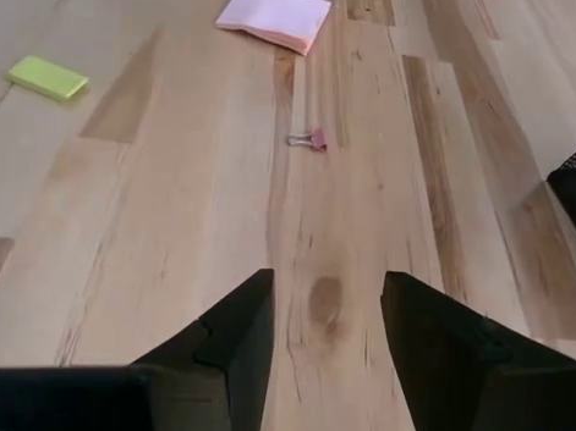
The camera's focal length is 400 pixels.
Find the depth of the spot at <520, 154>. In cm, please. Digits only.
28.0

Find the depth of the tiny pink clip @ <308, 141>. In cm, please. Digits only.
25.8

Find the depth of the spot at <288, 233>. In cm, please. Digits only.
21.8

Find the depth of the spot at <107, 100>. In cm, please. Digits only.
25.3

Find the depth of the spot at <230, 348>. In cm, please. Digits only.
6.3

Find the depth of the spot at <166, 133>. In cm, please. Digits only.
24.5

